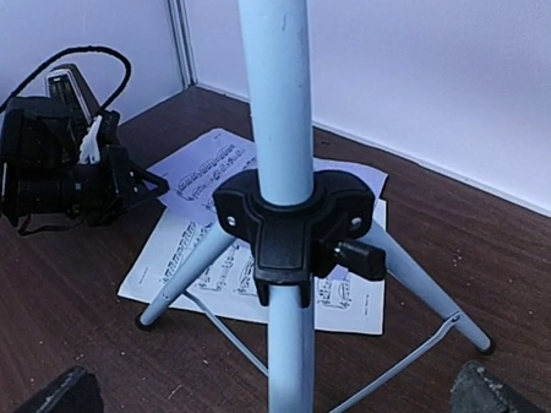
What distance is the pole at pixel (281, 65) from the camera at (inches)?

roughly 4.4 inches

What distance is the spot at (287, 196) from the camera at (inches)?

roughly 5.5 inches

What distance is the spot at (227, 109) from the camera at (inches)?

roughly 30.4 inches

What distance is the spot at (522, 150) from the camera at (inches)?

roughly 19.9 inches

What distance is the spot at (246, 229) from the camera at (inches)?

roughly 6.1 inches

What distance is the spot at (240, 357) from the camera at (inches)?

roughly 15.5 inches

